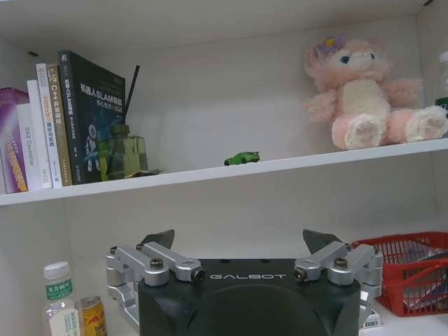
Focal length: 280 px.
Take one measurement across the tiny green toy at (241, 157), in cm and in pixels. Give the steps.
True size ≈ 7.4 cm
Edges: (225, 160), (259, 155)
Size in pixels = sqrt((259 - 225)^2 + (160 - 155)^2) = 34 px
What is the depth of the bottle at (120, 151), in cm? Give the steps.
True size ≈ 9.5 cm
Edges: (99, 154), (144, 148)
Size in pixels = sqrt((144 - 99)^2 + (154 - 148)^2) = 45 px
Distance from the camera = focal length * true size / size in pixels = 280 * 9.5 / 45 = 59.1 cm
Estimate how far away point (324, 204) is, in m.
0.709
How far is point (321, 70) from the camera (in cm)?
62.0
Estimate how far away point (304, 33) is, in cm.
69.9
